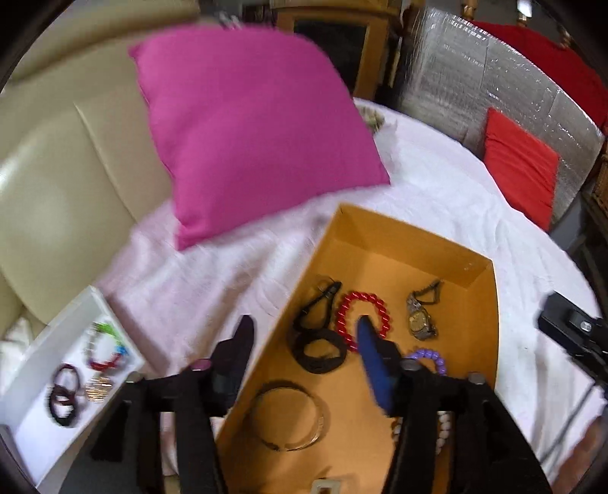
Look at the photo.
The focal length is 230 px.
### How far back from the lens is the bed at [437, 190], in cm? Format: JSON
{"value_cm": 44.9}

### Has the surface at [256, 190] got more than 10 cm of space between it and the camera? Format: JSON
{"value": true}

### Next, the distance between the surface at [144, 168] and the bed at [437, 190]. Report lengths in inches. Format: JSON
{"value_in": 22.1}

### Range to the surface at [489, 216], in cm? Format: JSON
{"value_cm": 39.2}

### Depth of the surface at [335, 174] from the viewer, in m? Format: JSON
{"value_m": 0.326}

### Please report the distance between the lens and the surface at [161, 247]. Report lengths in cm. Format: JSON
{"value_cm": 25.9}

